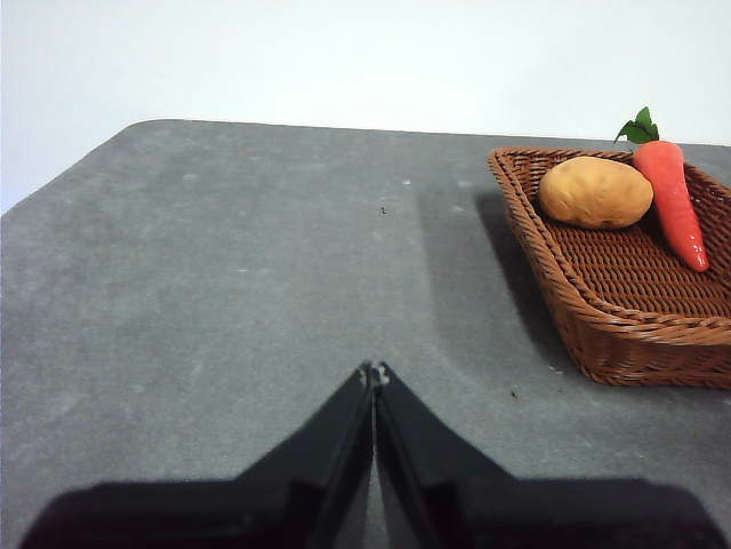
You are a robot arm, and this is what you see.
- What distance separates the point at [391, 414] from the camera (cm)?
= 10.1
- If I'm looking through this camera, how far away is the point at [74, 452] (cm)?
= 25.1
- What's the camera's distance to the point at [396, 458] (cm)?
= 9.0
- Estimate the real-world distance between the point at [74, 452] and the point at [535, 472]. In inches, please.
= 8.8
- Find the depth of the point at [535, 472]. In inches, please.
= 10.1
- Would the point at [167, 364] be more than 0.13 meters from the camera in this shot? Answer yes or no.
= Yes
